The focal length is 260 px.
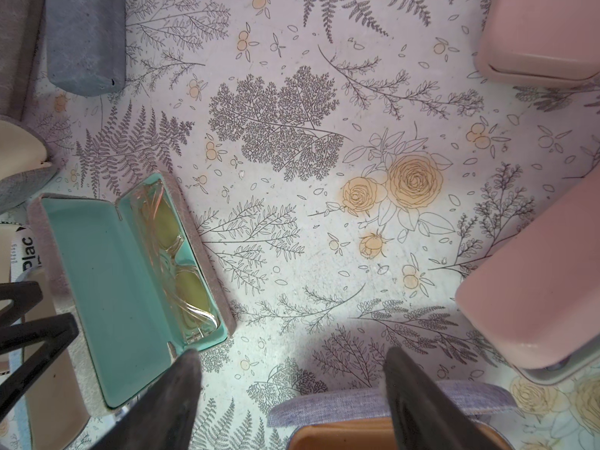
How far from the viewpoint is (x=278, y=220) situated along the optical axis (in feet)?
0.74

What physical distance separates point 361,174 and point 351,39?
10.4 centimetres

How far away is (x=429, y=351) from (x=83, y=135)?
375 millimetres

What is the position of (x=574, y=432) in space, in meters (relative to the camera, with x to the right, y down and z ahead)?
(0.201, 0.142, 0.197)

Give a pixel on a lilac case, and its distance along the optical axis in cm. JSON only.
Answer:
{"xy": [342, 403], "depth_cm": 19.5}

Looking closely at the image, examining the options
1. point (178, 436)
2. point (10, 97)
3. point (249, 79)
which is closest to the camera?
point (178, 436)

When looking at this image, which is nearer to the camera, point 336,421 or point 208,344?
point 336,421

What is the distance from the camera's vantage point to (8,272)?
27.4 cm

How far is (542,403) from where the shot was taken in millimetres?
199

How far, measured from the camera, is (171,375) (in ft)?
0.26

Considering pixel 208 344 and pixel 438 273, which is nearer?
pixel 438 273

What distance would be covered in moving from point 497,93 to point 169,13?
28.9 cm

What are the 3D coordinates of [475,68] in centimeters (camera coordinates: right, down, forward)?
(13.3, -11.1, 19.8)

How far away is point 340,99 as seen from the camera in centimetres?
21.4

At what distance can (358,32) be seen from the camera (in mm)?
210

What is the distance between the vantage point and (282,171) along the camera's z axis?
0.22m

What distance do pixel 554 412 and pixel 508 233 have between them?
128mm

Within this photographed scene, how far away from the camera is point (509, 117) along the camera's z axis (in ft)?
0.64
